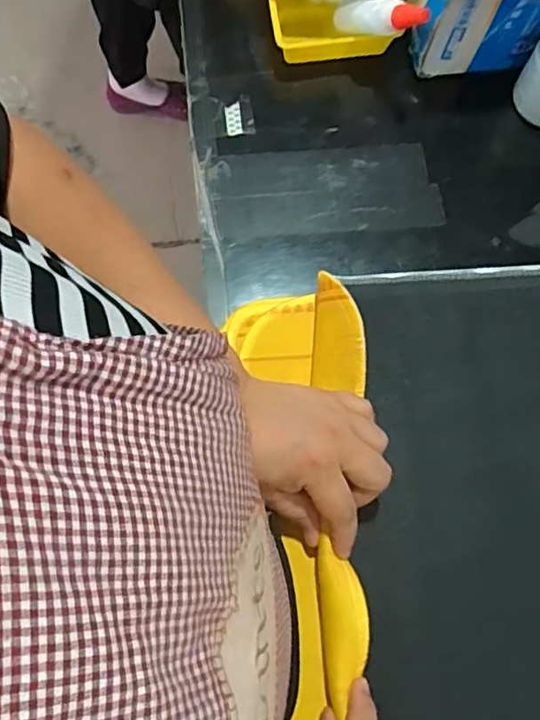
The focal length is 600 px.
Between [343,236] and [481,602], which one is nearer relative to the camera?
[481,602]

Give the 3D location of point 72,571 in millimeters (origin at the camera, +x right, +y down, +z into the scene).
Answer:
(-56, 60, 169)

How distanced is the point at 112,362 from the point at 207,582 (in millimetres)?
85

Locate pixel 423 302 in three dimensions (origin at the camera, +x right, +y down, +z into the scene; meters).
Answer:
(0.123, -0.045, 0.476)

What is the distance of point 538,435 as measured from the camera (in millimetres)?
456

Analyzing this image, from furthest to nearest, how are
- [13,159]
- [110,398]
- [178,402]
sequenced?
1. [13,159]
2. [178,402]
3. [110,398]

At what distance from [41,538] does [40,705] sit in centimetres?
4.2

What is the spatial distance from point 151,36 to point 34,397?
147.9 cm

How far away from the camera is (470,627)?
0.446m

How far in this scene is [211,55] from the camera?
0.581 m

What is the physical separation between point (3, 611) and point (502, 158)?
0.567m

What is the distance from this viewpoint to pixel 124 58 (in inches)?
57.92

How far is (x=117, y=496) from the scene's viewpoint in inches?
7.35

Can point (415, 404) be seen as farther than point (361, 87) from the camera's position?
No

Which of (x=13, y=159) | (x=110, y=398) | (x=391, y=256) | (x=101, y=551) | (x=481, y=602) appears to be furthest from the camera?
(x=391, y=256)

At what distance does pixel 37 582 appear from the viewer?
6.26 inches

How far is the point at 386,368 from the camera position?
46.1 centimetres

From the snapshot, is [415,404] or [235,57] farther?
[235,57]

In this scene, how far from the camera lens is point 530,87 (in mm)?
536

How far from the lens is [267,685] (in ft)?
0.844

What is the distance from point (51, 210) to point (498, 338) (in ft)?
1.111

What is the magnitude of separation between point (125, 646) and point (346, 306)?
0.293 m

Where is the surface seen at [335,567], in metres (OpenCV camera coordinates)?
(0.044, 0.141, 0.399)
